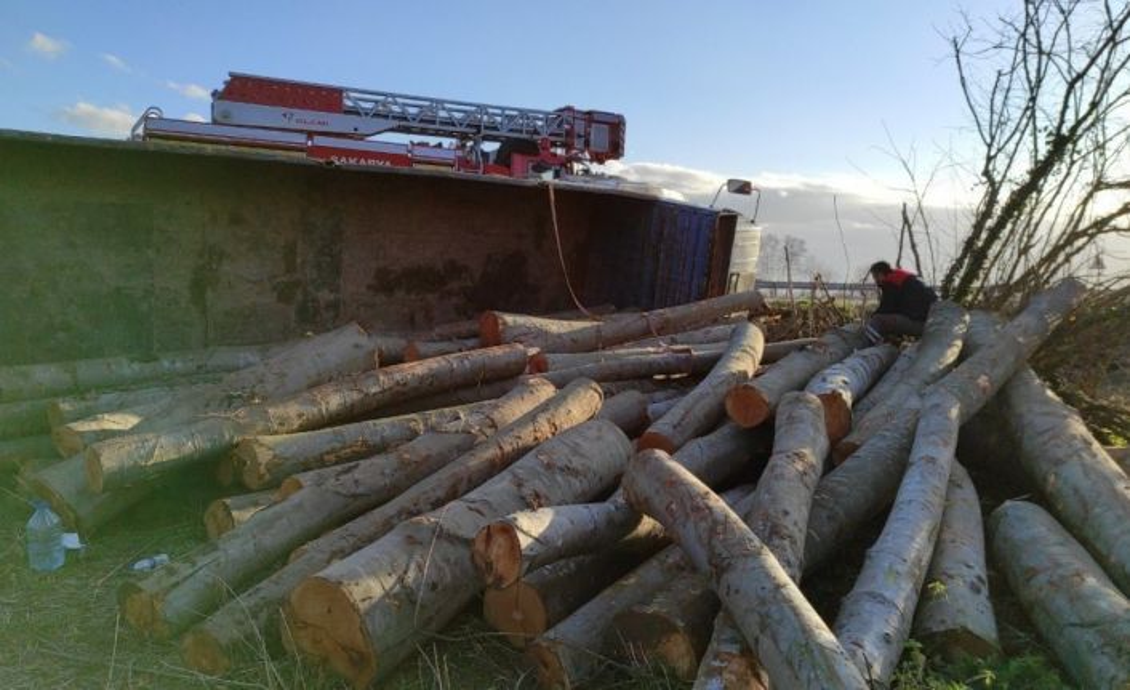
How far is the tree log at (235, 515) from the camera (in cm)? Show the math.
Edges: (206, 535), (276, 492)
True span ≈ 42.3 cm
Span in pixels = sqrt((276 - 206)^2 + (535 - 492)^2) = 82 px
Focal length ≈ 820 px
Depth = focal length * true span / span in pixels = 820 * 42.3 / 82 = 423.0 cm
